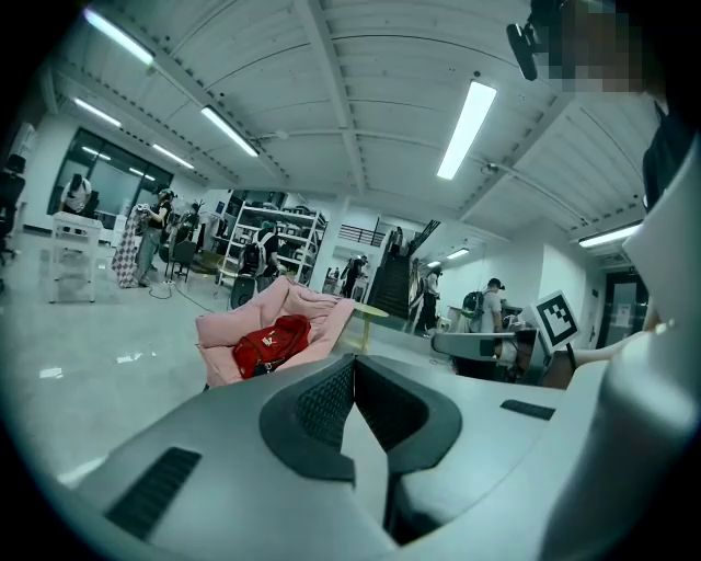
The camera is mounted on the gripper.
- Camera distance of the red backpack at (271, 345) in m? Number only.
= 0.80
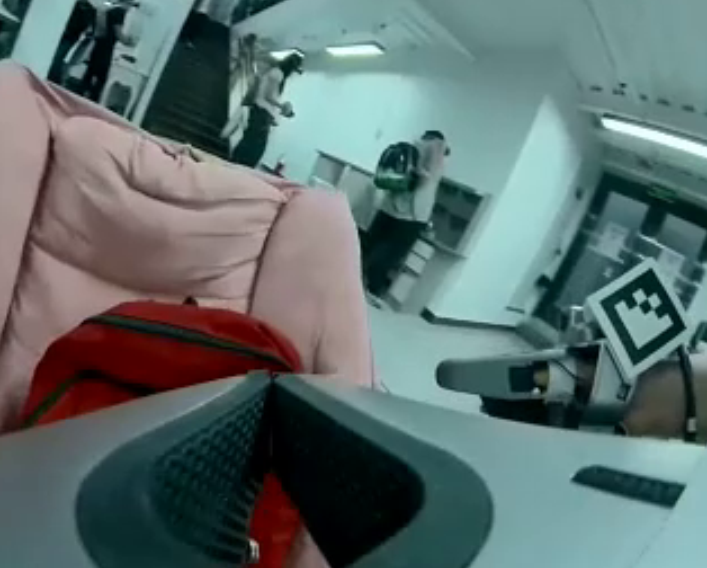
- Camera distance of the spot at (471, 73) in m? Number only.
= 3.33
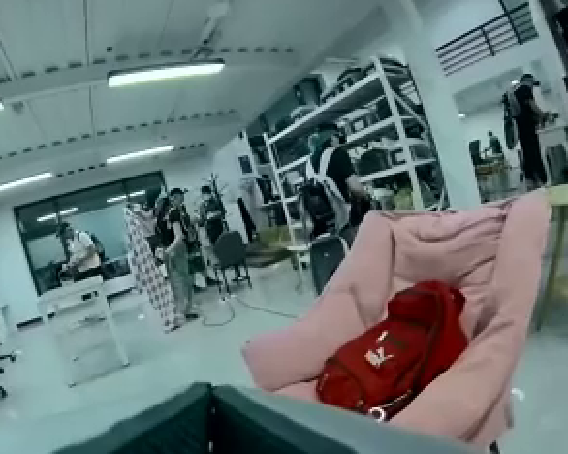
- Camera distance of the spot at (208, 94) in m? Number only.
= 4.20
